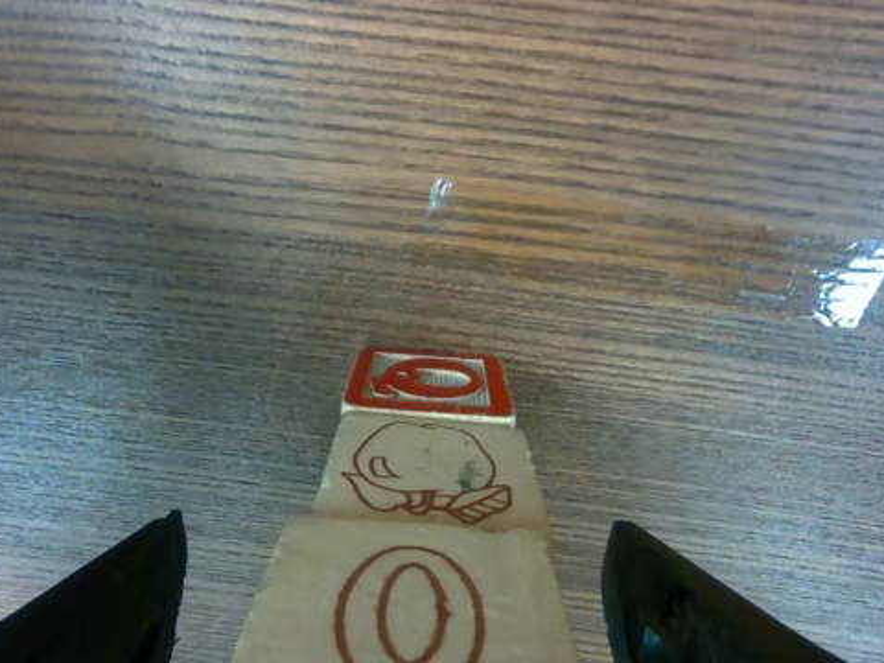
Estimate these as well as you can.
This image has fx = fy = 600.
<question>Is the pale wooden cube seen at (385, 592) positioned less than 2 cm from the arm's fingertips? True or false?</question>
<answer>false</answer>
